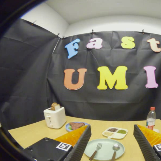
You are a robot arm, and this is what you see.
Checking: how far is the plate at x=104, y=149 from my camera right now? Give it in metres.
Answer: Around 0.282 metres.
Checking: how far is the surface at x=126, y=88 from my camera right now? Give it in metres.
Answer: Around 0.871 metres.
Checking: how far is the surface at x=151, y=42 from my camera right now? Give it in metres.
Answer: Around 0.775 metres.
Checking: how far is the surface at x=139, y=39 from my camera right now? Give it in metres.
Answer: Around 0.877 metres.
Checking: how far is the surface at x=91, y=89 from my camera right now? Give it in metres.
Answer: Around 1.022 metres.
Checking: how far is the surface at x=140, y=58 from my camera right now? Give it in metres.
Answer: Around 0.845 metres.
